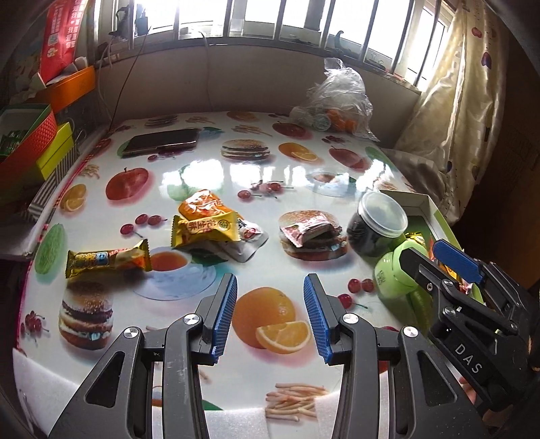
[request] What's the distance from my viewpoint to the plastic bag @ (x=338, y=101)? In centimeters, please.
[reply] approximately 42.9 cm
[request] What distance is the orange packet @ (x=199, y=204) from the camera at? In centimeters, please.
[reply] approximately 26.8 cm
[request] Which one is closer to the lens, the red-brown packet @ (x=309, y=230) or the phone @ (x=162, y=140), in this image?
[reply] the red-brown packet
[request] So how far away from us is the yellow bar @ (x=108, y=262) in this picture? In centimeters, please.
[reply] approximately 17.9 cm
